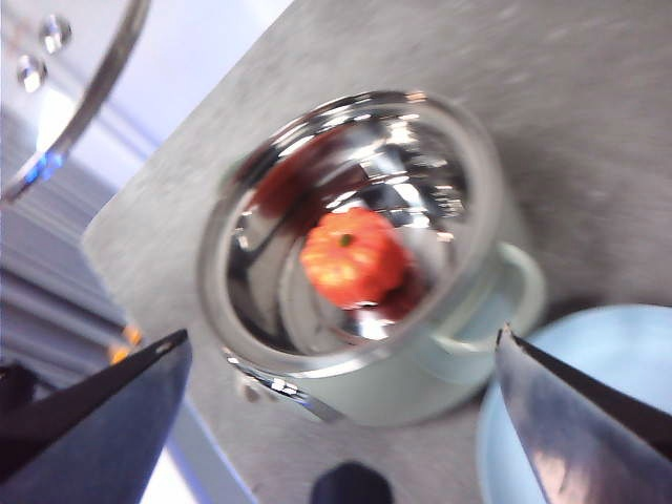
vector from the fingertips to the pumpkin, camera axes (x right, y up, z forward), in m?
[0.007, 0.023, 0.214]
